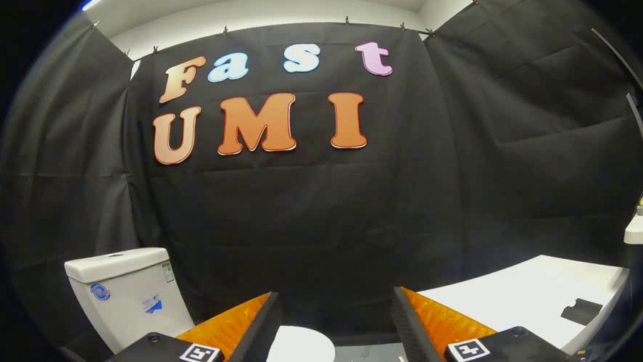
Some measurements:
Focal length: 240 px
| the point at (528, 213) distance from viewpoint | 768 mm. |
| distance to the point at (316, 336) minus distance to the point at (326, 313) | -567 mm. |
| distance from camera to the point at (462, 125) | 1102 mm. |
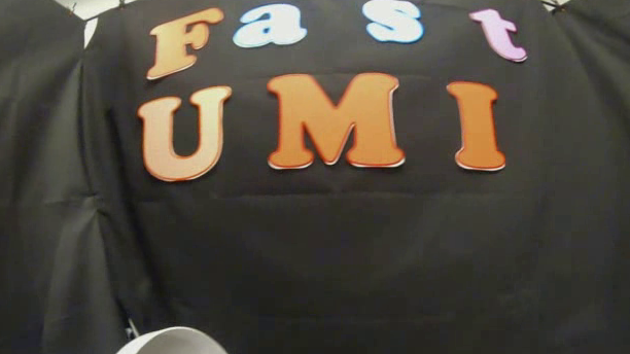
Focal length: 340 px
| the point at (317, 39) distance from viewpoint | 1134 mm. |
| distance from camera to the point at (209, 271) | 1031 mm. |
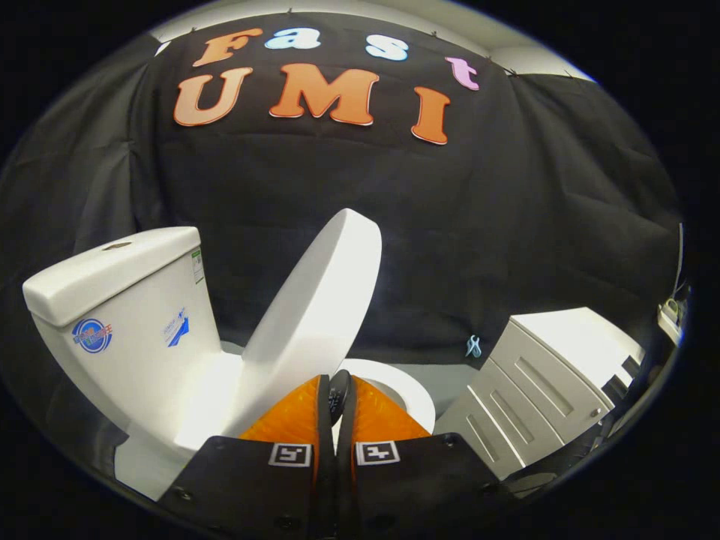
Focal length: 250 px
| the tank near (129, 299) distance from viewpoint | 203 mm. |
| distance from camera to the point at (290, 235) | 953 mm. |
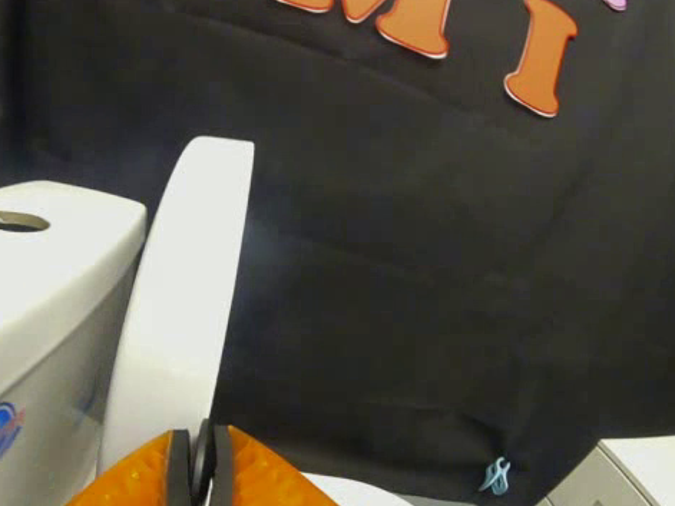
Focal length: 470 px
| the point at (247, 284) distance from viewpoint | 1041 mm. |
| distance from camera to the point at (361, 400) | 1210 mm. |
